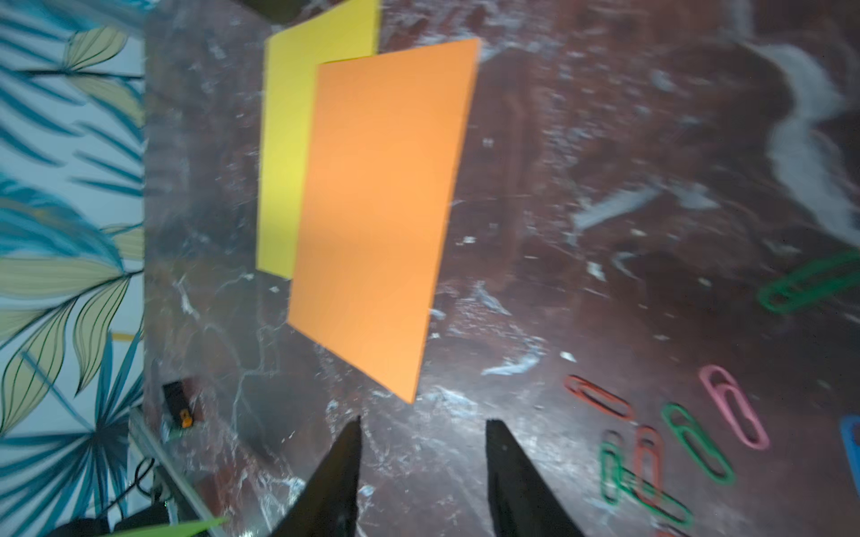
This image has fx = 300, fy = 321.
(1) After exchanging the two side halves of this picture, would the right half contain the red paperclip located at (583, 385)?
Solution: No.
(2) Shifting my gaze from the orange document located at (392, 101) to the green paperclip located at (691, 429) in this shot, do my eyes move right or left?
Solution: Right.
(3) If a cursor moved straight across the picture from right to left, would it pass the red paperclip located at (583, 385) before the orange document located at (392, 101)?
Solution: Yes.
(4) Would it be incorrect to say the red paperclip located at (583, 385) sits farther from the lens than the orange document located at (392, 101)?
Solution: Yes.
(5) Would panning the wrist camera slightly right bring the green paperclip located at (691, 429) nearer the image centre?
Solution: Yes.
